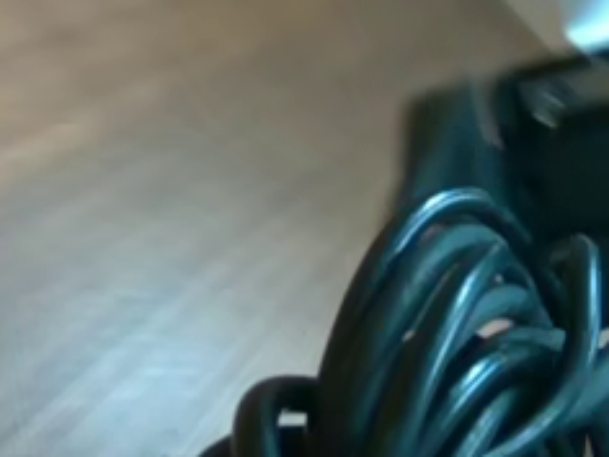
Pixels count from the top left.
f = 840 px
I'd like the distance from the camera to pixel (323,256).
Answer:
0.457 meters
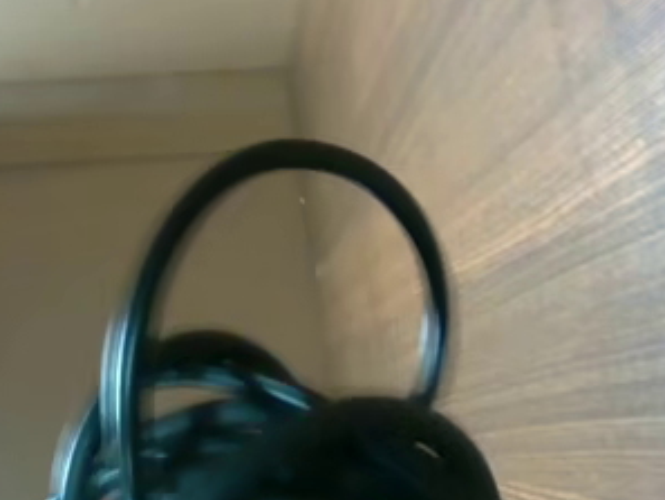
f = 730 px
I'd like the distance from the camera to pixel (542,377).
Answer:
0.357 meters
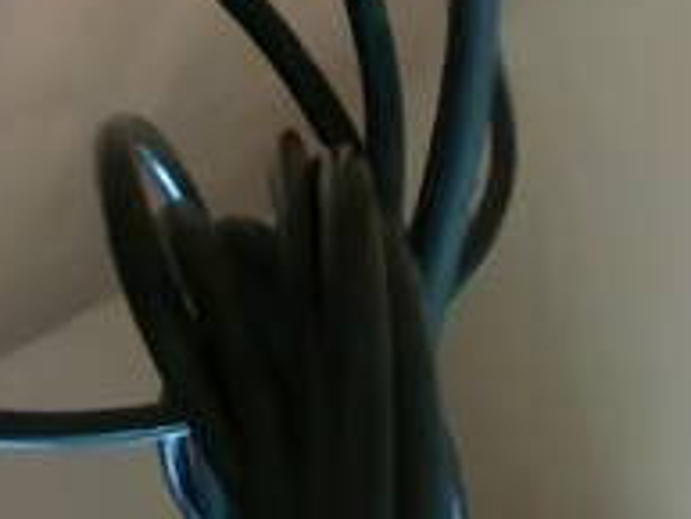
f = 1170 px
I'd like the distance from the camera to pixel (614,180).
Answer:
0.695 meters
